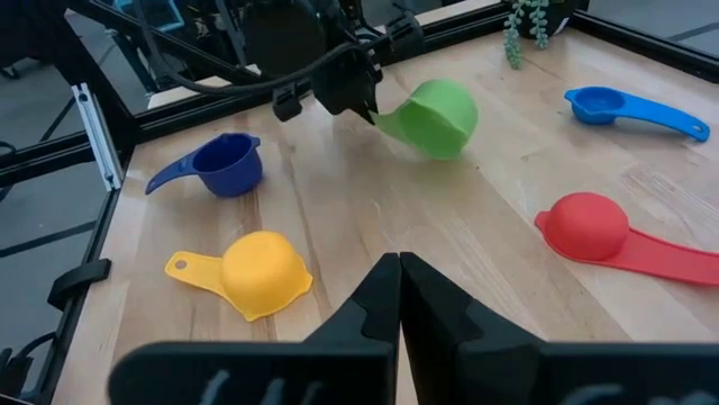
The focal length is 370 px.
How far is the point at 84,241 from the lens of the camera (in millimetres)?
1680

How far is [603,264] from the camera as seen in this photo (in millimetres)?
278

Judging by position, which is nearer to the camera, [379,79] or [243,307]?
[243,307]

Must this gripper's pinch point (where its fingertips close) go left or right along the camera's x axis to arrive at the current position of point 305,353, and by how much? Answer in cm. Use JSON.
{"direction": "left", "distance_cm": 1.6}

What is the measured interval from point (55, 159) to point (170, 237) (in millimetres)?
318

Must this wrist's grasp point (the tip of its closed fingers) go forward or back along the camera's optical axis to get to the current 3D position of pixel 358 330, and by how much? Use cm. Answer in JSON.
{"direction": "back", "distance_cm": 4.8}

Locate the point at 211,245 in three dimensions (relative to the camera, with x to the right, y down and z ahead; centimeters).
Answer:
(-15.5, 4.2, 37.6)

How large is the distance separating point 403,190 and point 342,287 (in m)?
0.125

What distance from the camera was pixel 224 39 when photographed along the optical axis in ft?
8.105

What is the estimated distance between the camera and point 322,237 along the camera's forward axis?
35.4 cm

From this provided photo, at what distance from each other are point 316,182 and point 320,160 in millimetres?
42

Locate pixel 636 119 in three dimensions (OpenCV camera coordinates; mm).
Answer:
(280, -86, 366)

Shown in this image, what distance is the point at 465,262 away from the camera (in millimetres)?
305

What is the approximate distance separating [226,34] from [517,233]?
8.691ft

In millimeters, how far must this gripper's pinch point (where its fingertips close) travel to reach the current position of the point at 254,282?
208

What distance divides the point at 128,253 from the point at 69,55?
0.286 m

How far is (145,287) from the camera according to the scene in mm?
351

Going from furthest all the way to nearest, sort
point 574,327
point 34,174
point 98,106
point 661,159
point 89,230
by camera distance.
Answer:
1. point 89,230
2. point 34,174
3. point 98,106
4. point 661,159
5. point 574,327

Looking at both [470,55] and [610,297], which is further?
[470,55]

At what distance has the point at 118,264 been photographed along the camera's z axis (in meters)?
0.382

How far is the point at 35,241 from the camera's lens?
1.770m

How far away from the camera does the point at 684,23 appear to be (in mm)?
2148

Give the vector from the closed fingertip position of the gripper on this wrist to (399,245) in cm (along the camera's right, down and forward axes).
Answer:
(2.4, 1.9, 22.1)

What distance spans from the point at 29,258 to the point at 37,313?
41.4 cm

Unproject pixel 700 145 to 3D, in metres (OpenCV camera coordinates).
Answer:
(0.326, -0.057, 0.347)

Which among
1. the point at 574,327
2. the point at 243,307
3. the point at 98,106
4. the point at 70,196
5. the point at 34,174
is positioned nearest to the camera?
the point at 574,327

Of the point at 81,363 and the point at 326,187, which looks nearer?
the point at 81,363
